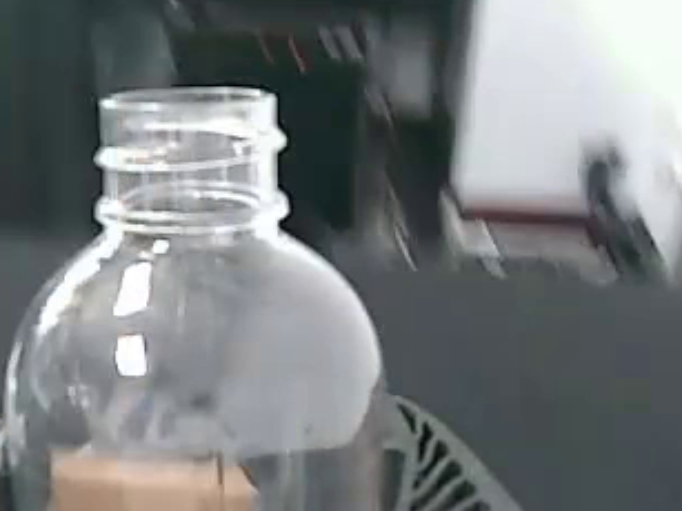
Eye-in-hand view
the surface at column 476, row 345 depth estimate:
431 mm
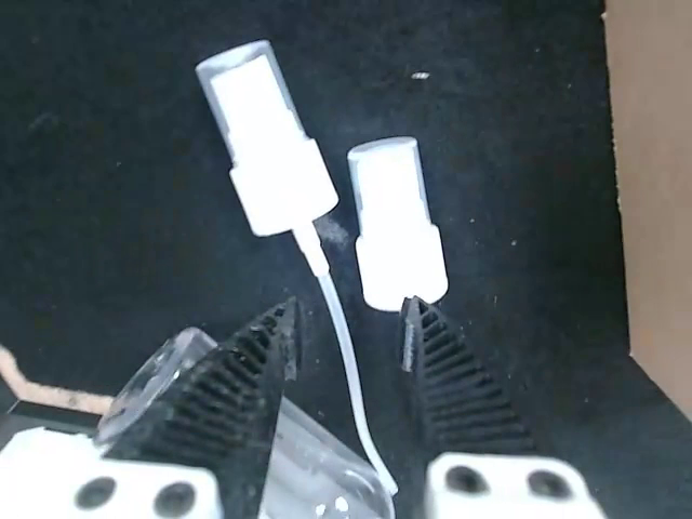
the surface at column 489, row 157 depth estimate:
133 mm
